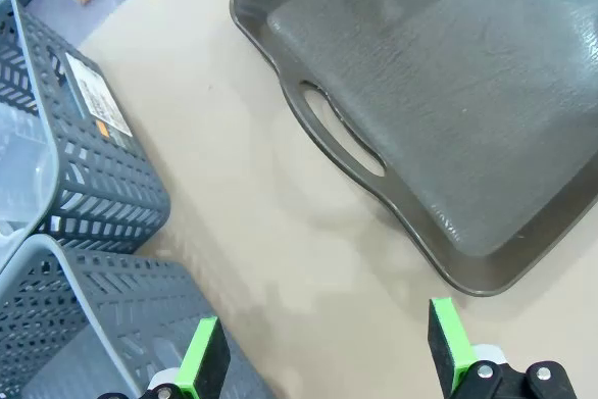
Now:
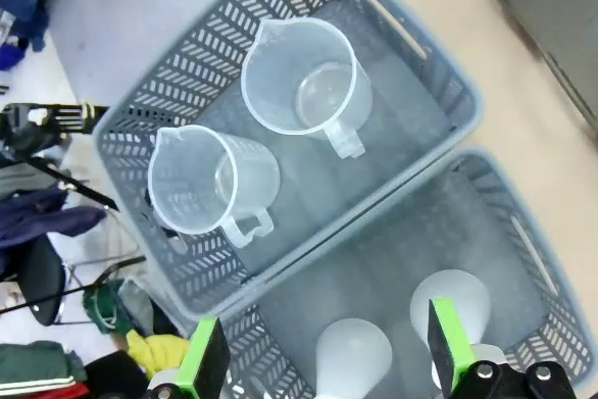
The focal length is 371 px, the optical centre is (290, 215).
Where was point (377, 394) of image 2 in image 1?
out of view
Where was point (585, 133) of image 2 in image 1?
[377, 197]
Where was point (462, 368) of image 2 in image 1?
on the gripper
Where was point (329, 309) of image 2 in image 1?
out of view
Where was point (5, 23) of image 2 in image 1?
out of view
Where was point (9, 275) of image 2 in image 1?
out of view
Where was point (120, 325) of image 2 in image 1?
hidden
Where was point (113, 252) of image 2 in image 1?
hidden
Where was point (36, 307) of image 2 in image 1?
out of view
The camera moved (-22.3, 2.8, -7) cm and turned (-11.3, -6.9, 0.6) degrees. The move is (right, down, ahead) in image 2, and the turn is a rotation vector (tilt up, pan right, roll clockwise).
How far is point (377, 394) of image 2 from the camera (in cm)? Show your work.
Same point in image 1: out of view, so can't triangulate
Depth by eye ≈ 39.4 cm
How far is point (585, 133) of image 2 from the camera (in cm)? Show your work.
Same point in image 1: (377, 197)
Lens distortion: too large to triangulate
Depth by eye ≈ 29.3 cm
